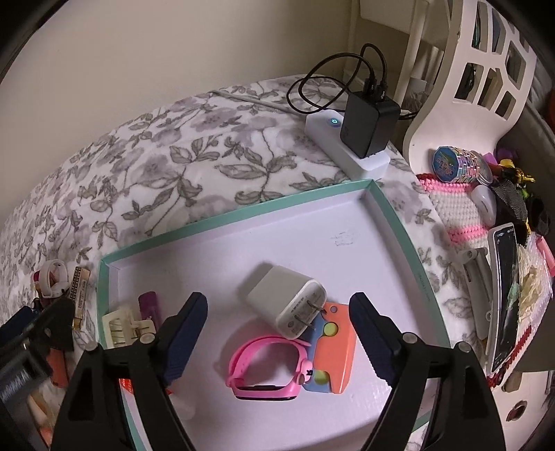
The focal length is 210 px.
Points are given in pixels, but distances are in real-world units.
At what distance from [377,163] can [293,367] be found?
8.45 inches

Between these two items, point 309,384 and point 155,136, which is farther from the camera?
point 155,136

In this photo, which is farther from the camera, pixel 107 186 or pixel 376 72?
pixel 376 72

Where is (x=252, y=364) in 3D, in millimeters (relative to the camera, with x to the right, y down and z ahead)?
(-19, 101, 149)

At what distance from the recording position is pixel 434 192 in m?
0.227

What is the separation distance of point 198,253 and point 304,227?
0.103 m

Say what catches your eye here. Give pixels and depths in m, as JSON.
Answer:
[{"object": "purple tube", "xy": [151, 305], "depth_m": 0.162}, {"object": "shallow teal-rimmed box lid", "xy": [396, 223], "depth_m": 0.172}, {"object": "white plug adapter", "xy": [288, 305], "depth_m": 0.126}, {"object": "black charger", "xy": [369, 125], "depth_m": 0.162}, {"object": "white power strip", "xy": [347, 146], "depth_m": 0.210}, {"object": "orange toy controller", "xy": [335, 350], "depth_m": 0.133}]

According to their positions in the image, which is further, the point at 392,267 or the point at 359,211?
the point at 359,211

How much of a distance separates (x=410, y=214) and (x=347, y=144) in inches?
4.12

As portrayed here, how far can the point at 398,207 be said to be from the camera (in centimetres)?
20.8

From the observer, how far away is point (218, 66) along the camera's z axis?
1.060 ft

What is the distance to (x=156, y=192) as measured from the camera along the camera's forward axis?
22.9cm

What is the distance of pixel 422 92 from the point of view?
391 mm

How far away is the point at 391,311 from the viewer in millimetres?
161

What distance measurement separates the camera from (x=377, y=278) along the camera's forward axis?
0.574 feet

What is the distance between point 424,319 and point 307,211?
0.152 meters

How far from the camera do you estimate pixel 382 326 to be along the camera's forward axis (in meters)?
0.077

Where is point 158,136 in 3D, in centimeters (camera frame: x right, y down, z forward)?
(-19.6, -16.9, 28.4)
